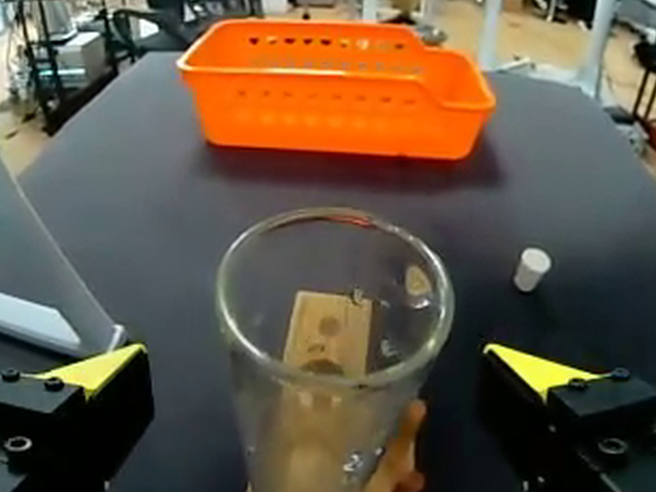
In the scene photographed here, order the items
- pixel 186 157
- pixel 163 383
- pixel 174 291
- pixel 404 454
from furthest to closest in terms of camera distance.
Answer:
pixel 186 157 > pixel 174 291 > pixel 163 383 > pixel 404 454

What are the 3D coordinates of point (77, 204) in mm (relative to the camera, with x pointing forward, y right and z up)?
(363, -224, 32)

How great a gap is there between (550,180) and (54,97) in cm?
242.1

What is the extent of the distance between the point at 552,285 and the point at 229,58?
0.415 metres

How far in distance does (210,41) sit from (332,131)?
0.179 m

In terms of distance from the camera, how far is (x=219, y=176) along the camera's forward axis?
1.300ft

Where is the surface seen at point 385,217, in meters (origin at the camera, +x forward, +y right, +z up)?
(0.365, 0.047, 0.023)

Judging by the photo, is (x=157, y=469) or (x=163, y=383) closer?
(x=157, y=469)

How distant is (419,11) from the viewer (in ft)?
10.248

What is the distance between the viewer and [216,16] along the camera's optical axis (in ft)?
5.223

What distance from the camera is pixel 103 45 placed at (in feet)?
7.132

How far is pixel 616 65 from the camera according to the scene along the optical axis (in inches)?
116.03

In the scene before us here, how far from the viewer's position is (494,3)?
5.172 ft

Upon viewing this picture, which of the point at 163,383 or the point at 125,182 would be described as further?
the point at 125,182

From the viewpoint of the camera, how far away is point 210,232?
346 mm

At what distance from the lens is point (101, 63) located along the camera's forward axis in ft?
7.187

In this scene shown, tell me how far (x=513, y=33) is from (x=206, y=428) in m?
3.938

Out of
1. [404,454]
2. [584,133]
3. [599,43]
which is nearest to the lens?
[404,454]

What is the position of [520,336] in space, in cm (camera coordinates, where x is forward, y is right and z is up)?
(28.1, 12.8, -6.3)

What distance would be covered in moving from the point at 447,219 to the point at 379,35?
24.2 centimetres

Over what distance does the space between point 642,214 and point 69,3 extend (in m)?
2.933

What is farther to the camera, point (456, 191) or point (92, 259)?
point (456, 191)

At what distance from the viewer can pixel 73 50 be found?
2.009 metres
